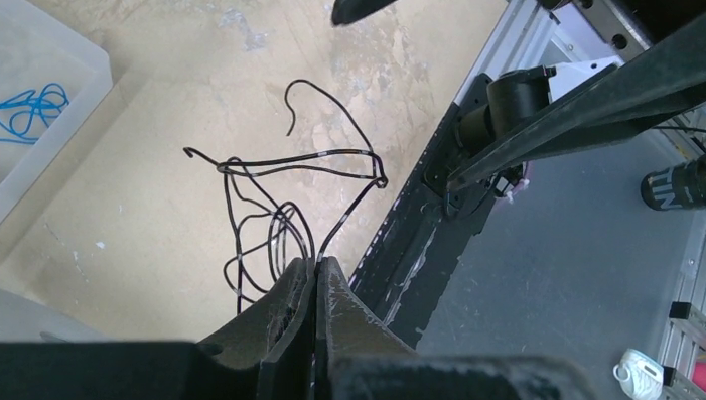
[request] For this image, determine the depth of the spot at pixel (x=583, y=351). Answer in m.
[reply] approx. 0.62 meters
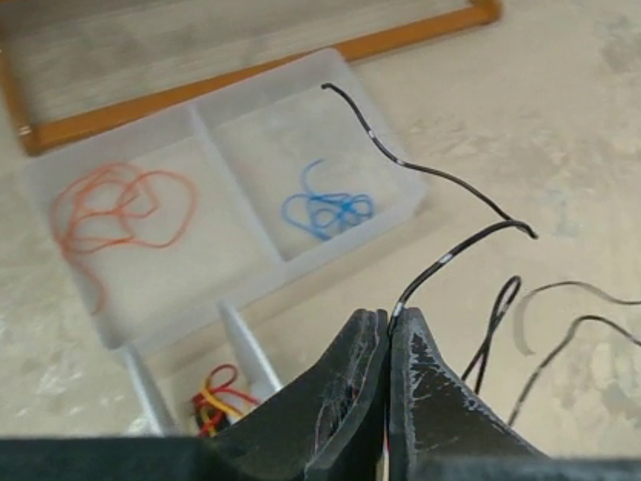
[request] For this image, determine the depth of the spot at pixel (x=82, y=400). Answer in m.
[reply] approx. 0.55 meters
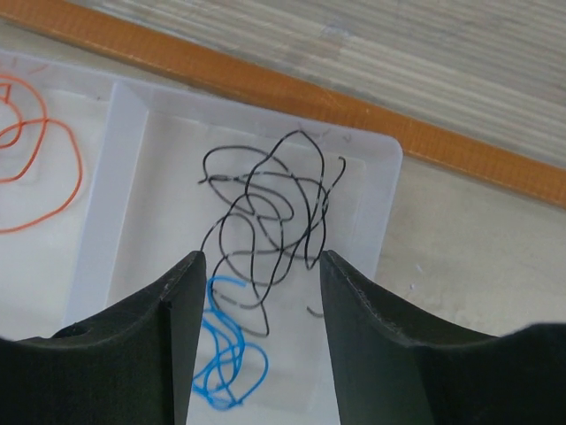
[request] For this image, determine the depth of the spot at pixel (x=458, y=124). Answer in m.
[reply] approx. 0.25 meters
